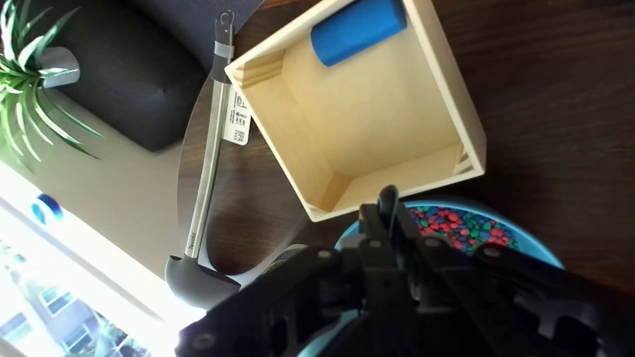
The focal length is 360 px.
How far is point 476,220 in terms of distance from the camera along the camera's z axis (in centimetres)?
28.9

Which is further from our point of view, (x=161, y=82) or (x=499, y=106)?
(x=161, y=82)

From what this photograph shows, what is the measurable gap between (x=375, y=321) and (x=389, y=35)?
0.218 meters

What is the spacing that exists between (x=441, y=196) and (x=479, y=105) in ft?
0.250

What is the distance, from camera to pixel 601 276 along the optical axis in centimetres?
28.7

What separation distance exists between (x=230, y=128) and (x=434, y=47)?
22.9cm

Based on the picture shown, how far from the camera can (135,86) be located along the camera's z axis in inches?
42.17

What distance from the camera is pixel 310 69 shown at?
304 mm

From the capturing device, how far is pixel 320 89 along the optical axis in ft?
1.017

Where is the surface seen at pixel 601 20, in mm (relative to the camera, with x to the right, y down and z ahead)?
(164, -94, 213)

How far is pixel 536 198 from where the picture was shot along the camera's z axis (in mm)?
277

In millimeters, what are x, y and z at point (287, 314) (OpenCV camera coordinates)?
(-9, 37, 100)

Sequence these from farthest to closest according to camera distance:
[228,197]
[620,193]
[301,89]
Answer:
[228,197]
[301,89]
[620,193]

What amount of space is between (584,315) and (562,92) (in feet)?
0.623

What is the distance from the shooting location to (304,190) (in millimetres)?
296

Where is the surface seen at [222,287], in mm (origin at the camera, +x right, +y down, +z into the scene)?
(-130, 142, 484)

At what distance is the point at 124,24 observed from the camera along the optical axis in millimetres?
1069

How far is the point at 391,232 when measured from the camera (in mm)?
144

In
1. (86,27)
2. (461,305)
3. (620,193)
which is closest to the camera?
(461,305)

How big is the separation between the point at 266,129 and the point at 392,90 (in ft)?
0.336

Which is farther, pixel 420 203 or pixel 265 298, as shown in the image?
pixel 420 203

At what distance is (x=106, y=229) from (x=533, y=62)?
116.4 cm
